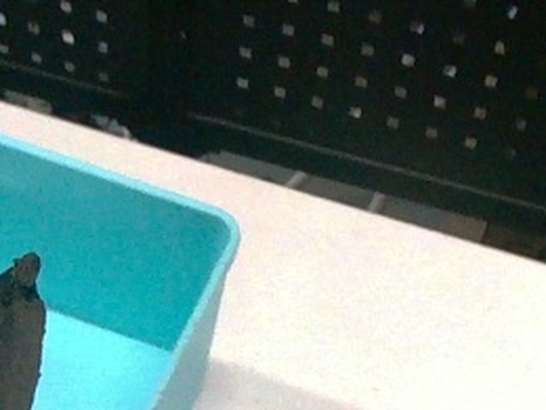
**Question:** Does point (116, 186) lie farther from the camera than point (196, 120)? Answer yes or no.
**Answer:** no

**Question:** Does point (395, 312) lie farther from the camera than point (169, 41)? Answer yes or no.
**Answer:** no

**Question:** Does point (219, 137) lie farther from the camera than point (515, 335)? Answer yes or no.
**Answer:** yes

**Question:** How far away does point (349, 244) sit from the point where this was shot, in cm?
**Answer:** 47.0

